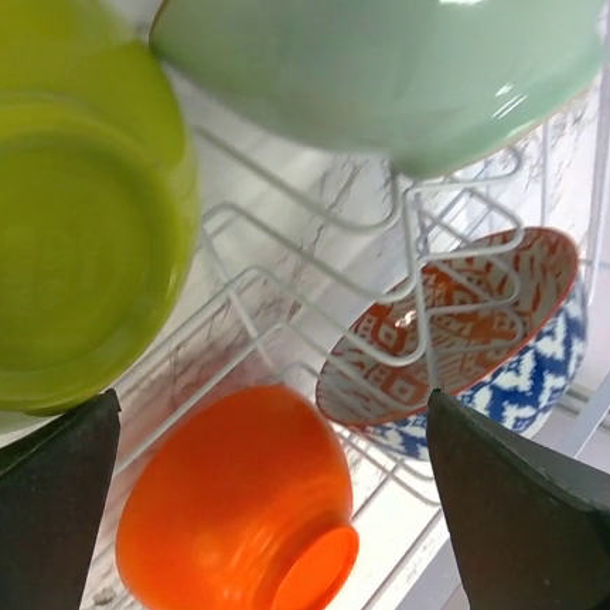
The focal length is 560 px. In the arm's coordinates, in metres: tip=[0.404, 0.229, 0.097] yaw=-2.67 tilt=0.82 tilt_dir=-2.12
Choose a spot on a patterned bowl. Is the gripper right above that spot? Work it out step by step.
Patterned bowl: at (508, 357)
Where the gripper would land: (118, 310)
Offset right in the image ≈ 0.069 m
Offset up in the image ≈ 0.002 m
Image right, in the arm's axes = (cos(yaw), sin(yaw)) = (cos(-2.67), sin(-2.67)) = (-0.891, -0.454)
Image up, in the arm's axes = (-sin(yaw), cos(yaw)) = (0.454, -0.891)
Move = offset right · image right + offset up · image up = 0.069 · (-0.891, -0.454) + 0.002 · (0.454, -0.891) = (-0.061, -0.033) m
New position = tip + move = (0.404, 0.229) + (-0.061, -0.033) = (0.343, 0.196) m
Length of the move = √((-0.061)² + (-0.033)²) = 0.069 m
Lined up (within 0.02 m)? 0.069 ≥ 0.02, so no
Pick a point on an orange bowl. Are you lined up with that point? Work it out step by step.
Orange bowl: at (238, 539)
Where the gripper would land: (118, 310)
Offset right in the image ≈ 0.002 m
Offset up in the image ≈ -0.068 m
Image right, in the arm's axes = (cos(yaw), sin(yaw)) = (cos(-2.67), sin(-2.67)) = (-0.891, -0.454)
Image up, in the arm's axes = (-sin(yaw), cos(yaw)) = (0.454, -0.891)
Move = offset right · image right + offset up · image up = 0.002 · (-0.891, -0.454) + (-0.068) · (0.454, -0.891) = (-0.033, 0.060) m
New position = tip + move = (0.404, 0.229) + (-0.033, 0.060) = (0.371, 0.289) m
Length of the move = √((-0.033)² + 0.060²) = 0.068 m
Lined up (within 0.02 m)? 0.068 ≥ 0.02, so no
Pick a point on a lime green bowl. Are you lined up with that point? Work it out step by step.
Lime green bowl: at (14, 190)
Where the gripper would land: (118, 310)
Offset right in the image ≈ -0.054 m
Offset up in the image ≈ 0.067 m
Image right, in the arm's axes = (cos(yaw), sin(yaw)) = (cos(-2.67), sin(-2.67)) = (-0.891, -0.454)
Image up, in the arm's axes = (-sin(yaw), cos(yaw)) = (0.454, -0.891)
Move = offset right · image right + offset up · image up = -0.054 · (-0.891, -0.454) + 0.067 · (0.454, -0.891) = (0.079, -0.035) m
New position = tip + move = (0.404, 0.229) + (0.079, -0.035) = (0.483, 0.194) m
Length of the move = √(0.079² + (-0.035)²) = 0.086 m
Lined up (within 0.02 m)? 0.086 ≥ 0.02, so no
